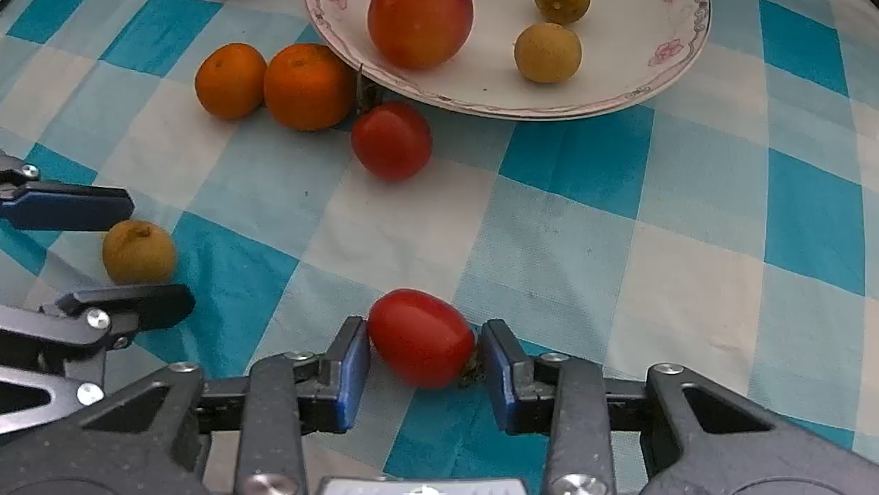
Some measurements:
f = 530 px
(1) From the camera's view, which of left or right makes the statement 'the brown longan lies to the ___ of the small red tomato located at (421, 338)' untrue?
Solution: Right.
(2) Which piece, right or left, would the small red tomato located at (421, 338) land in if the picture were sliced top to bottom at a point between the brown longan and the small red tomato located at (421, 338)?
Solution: Right.
